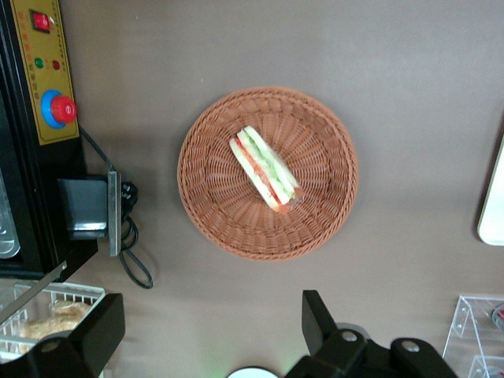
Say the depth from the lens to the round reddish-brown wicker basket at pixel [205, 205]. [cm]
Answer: 54.6 cm.
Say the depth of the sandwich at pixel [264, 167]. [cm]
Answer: 45.1 cm.
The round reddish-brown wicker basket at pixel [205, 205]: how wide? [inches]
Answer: 11.5 in.
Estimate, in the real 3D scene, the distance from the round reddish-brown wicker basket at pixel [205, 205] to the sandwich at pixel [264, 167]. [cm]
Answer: 15.1 cm.
